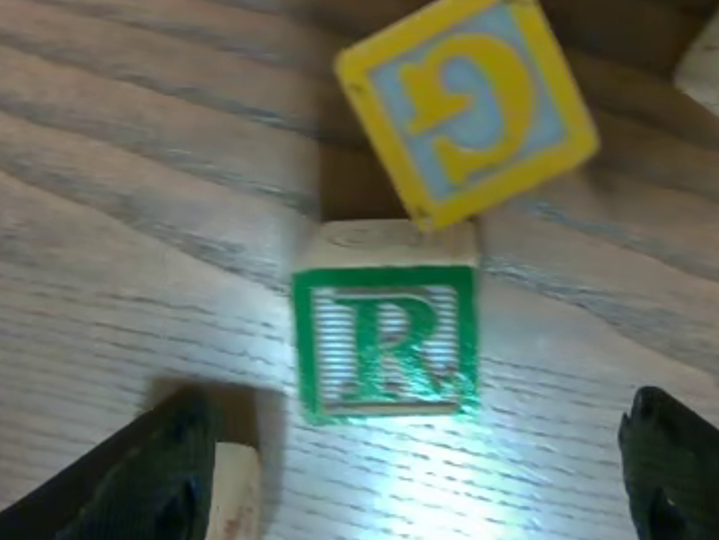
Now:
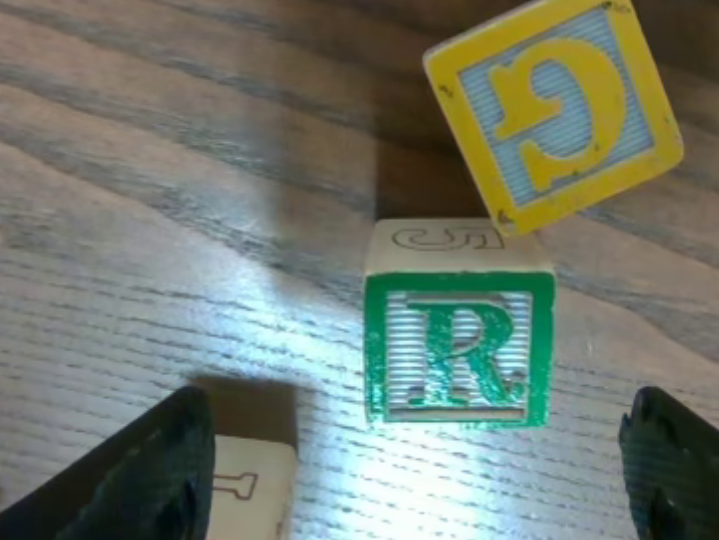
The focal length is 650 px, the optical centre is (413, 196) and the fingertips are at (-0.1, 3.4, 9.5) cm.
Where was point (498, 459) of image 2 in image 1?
[458, 460]
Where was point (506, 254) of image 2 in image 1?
[435, 249]
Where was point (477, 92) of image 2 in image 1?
[388, 89]
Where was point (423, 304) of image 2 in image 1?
[349, 299]
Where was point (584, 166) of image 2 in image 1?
[498, 159]
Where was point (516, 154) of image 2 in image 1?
[431, 149]
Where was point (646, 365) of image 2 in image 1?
[602, 363]
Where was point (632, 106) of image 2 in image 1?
[541, 98]
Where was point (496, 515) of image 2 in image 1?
[461, 518]
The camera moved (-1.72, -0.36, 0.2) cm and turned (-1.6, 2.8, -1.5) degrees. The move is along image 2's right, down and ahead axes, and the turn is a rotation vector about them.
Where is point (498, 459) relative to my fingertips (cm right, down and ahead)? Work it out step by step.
In image 1: (458, 460)
Lens distortion: small
Without the rotation = (458, 460) rotated by (1.6, -2.8, 1.5) degrees = (419, 439)
Disparity in x = 419 - 498 = -79 px
Pixels from centre = 419 - 413 = 6 px
Depth = (focal length · move right - pixels from centre · move ahead) / disparity = (650 · (-1.72) - 6 · 0.2) / (-79) = (-1118 - 1.2) / (-79) = -1119.2 / (-79) = 14.2 cm
Right of the camera = (x - centre x) · depth / focal length = (498 - 413) · 14.2 / 650 = 1.9 cm
Down from the camera = (y - centre y) · depth / focal length = (459 - 196) · 14.2 / 650 = 5.7 cm
Offset = (right, down, depth) - fingertips = (1.9, 5.7, 14.2) - (-0.1, 3.4, 9.5) = (2.0, 2.3, 4.7) cm
If I closed now, would that point be between the fingertips? no
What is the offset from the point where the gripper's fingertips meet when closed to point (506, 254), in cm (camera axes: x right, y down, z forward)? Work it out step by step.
In image 1: (435, 249)
Lens distortion: small
Without the rotation = (435, 249) rotated by (1.6, -2.8, 1.5) degrees = (402, 231)
Disparity in x = 402 - 506 = -104 px
Pixels from centre = 402 - 413 = -11 px
Depth = (focal length · move right - pixels from centre · move ahead) / disparity = (650 · (-1.72) - (-11) · 0.2) / (-104) = (-1118 - (-2.2)) / (-104) = -1115.8 / (-104) = 10.7 cm
Right of the camera = (x - centre x) · depth / focal length = (506 - 413) · 10.7 / 650 = 1.5 cm
Down from the camera = (y - centre y) · depth / focal length = (254 - 196) · 10.7 / 650 = 1.0 cm
Offset = (right, down, depth) - fingertips = (1.5, 1.0, 10.7) - (-0.1, 3.4, 9.5) = (1.6, -2.4, 1.2) cm
If I closed now, would that point be between the fingertips? no
